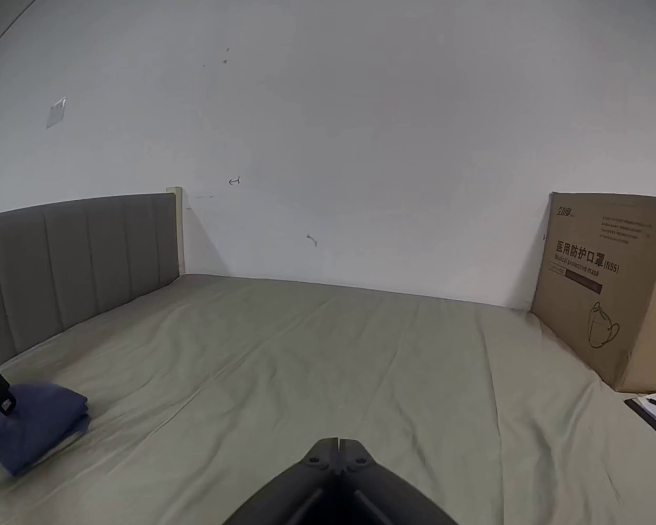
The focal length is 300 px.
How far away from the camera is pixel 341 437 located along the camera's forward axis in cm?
36.0

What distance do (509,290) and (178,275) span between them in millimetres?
1366

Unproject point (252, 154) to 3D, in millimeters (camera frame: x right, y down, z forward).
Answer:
(-290, -429, 1108)

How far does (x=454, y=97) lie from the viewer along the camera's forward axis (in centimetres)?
93.4

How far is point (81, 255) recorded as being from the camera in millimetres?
674

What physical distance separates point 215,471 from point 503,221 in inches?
44.91

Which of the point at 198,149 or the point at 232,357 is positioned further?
the point at 198,149

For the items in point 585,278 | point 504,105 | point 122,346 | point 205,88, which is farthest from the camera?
point 205,88

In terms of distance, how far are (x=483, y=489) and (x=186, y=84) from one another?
5.207ft

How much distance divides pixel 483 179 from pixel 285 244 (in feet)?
2.579

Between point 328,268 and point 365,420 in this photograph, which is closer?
point 365,420

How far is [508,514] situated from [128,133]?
1796mm

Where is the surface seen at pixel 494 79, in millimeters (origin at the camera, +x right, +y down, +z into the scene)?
(602, -720, 884)

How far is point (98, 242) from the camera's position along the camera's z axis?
0.740 m

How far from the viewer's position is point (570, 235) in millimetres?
804

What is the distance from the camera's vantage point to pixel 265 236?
45.74 inches

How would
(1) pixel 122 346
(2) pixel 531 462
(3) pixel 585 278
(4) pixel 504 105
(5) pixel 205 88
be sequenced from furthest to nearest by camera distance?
(5) pixel 205 88, (4) pixel 504 105, (3) pixel 585 278, (1) pixel 122 346, (2) pixel 531 462

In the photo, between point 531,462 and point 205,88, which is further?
point 205,88

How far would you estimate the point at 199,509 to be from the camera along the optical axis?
224 millimetres

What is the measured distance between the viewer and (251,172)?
3.681 feet

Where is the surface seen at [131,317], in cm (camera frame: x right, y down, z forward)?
(-56.5, 13.3, 72.4)

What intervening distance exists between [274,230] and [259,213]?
9.1 cm

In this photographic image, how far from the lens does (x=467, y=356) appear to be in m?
0.612
